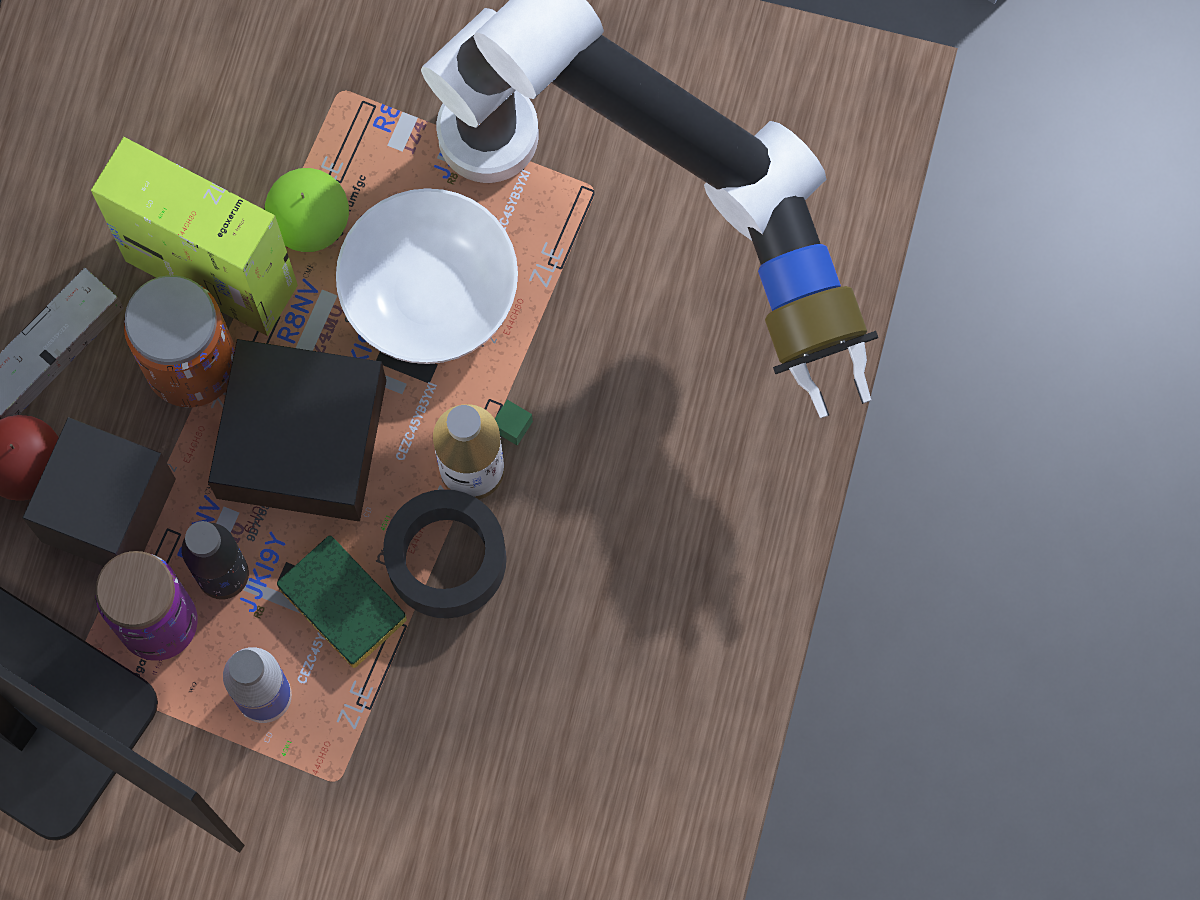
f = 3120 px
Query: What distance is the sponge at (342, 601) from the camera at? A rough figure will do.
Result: Roughly 2.9 m
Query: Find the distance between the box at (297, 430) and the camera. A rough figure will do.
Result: Roughly 2.9 m
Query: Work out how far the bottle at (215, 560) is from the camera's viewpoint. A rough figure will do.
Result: Roughly 2.8 m
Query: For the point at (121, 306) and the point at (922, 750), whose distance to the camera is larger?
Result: The point at (922, 750)
